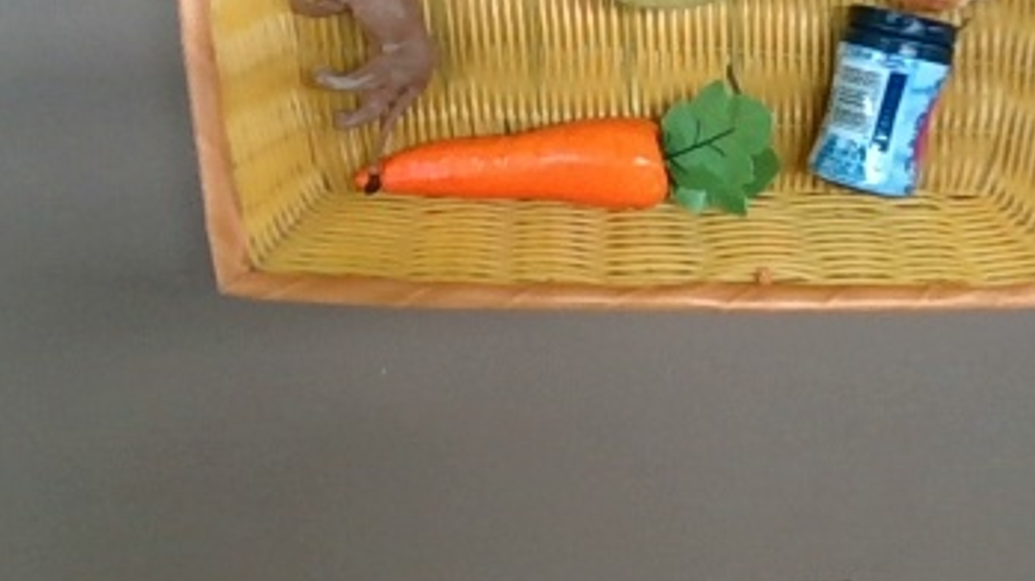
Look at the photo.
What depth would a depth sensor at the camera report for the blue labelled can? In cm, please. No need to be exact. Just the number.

49

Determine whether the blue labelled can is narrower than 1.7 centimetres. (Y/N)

N

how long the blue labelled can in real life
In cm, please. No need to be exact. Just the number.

7

